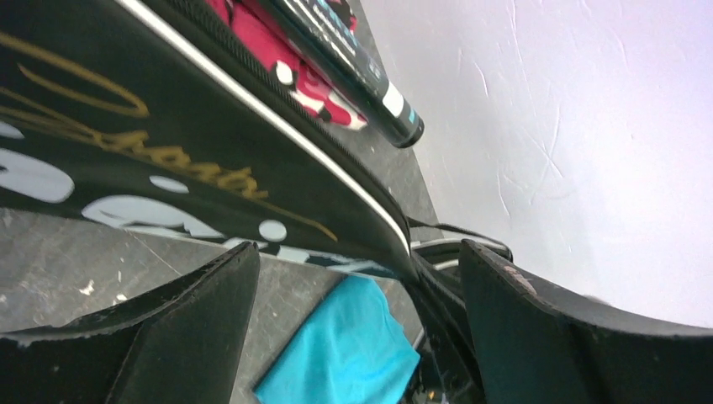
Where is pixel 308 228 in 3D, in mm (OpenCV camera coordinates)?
(-31, 15, 211)

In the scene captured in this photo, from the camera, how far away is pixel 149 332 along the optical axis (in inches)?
2.80

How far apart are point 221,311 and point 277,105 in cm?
7.4

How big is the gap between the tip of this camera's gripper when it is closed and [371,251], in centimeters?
8.0

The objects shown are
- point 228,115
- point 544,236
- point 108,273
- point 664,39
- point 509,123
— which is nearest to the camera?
point 228,115

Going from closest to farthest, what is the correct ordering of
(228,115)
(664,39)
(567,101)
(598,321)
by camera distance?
(598,321), (228,115), (664,39), (567,101)

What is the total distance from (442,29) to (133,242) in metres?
0.617

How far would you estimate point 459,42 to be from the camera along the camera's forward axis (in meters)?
0.669

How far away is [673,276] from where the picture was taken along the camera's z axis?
65.9 cm

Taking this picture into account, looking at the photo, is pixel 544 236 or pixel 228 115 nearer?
pixel 228 115

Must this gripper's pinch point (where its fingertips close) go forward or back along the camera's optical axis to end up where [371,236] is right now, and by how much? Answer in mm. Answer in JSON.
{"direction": "forward", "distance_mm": 63}

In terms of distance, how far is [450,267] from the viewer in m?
0.329

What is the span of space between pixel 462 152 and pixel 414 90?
6.39 inches

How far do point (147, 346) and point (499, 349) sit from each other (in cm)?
8.9

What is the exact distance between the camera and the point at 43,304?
0.823ft

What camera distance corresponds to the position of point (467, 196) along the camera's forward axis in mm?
784

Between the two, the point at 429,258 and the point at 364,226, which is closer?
the point at 364,226

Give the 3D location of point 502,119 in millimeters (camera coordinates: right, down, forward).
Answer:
(266, -160, 689)

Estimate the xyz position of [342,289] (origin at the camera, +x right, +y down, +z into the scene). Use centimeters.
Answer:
(-2.6, 11.5, 48.7)

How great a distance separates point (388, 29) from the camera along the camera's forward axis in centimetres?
71.7

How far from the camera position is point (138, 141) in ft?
0.492

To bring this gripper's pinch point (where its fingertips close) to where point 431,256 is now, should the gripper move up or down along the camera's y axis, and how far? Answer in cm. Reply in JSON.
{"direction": "down", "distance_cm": 3.0}

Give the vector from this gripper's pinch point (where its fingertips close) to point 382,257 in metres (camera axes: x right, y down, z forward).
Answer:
(0.015, 0.017, 0.086)

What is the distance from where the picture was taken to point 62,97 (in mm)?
128

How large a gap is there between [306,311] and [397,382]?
0.641 feet

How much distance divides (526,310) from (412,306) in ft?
1.910
